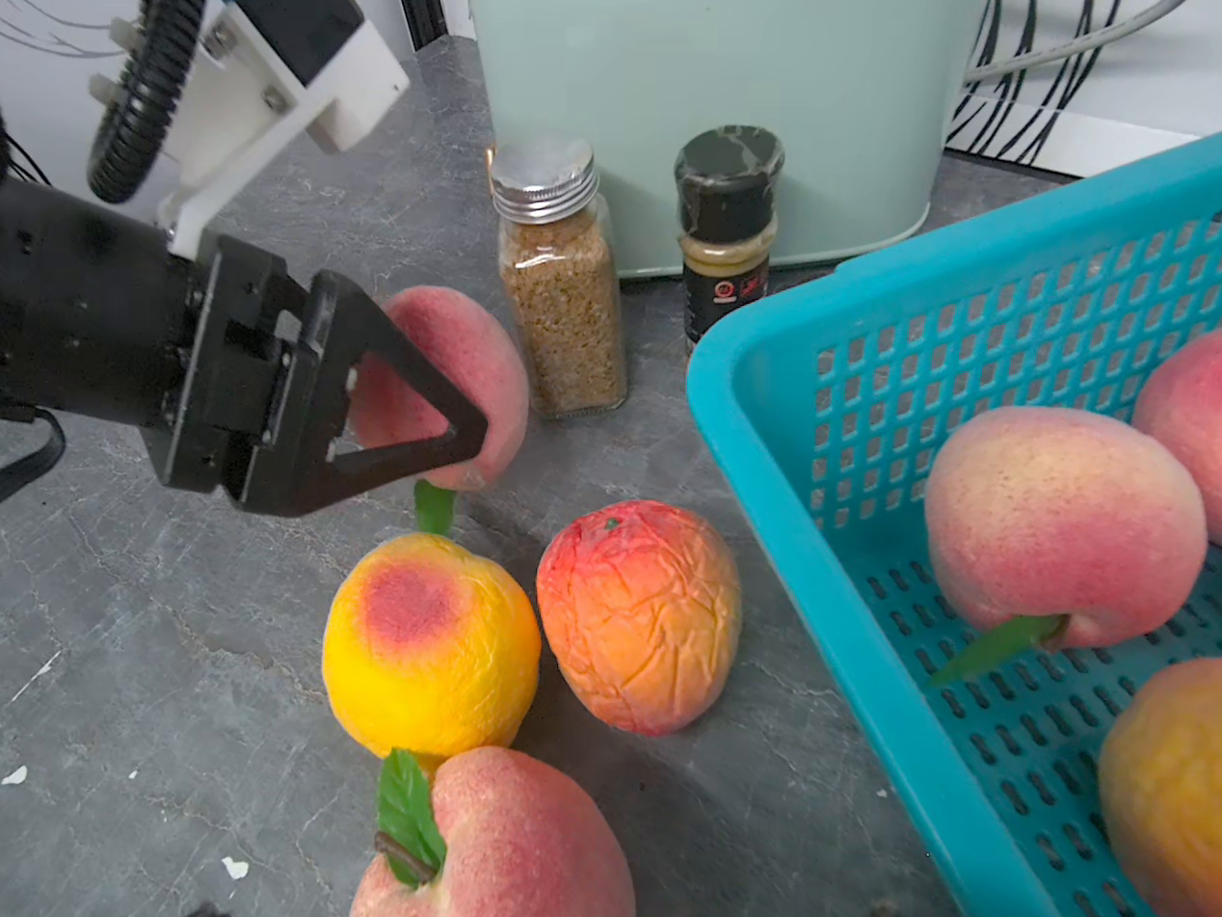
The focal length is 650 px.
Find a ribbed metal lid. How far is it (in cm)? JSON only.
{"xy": [541, 175], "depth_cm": 25.0}
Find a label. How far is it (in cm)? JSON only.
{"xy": [714, 295], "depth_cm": 28.1}
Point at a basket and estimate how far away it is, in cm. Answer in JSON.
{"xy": [1029, 307], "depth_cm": 21.5}
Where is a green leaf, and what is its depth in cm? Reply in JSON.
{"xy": [1022, 633], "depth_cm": 19.5}
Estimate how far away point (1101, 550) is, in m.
0.177
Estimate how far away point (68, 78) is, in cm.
51.6
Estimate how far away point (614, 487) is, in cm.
30.5
